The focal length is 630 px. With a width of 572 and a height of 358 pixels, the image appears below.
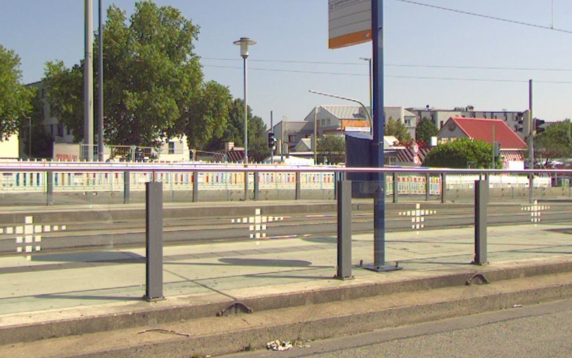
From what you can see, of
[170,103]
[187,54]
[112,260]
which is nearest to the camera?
[112,260]

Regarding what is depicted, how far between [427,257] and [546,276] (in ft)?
4.28

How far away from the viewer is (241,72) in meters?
17.9

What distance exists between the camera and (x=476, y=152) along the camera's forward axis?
44.2m

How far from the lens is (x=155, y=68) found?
63770mm

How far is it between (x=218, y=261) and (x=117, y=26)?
61500 mm

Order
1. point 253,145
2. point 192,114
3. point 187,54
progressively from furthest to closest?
point 187,54 > point 192,114 > point 253,145

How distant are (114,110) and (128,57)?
5.74 meters

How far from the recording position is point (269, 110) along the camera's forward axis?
109ft

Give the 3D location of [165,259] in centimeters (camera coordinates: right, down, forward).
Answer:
(-126, 81, 646)

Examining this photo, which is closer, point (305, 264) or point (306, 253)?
point (305, 264)

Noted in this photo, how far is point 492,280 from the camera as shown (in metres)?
6.94

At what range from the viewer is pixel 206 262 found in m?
6.40

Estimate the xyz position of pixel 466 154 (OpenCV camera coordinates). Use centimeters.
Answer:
(1198, -164, 4375)

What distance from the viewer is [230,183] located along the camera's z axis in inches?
884

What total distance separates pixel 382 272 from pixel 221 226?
17.2 feet

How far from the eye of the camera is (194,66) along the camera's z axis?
218 feet

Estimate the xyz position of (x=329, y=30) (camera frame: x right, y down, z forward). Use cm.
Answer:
(48, -163, 718)

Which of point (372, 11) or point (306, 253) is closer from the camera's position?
point (372, 11)

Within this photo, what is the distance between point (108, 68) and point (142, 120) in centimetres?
990

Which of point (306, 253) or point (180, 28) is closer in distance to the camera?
point (306, 253)

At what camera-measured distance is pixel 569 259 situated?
7909 millimetres

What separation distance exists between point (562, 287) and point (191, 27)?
213ft
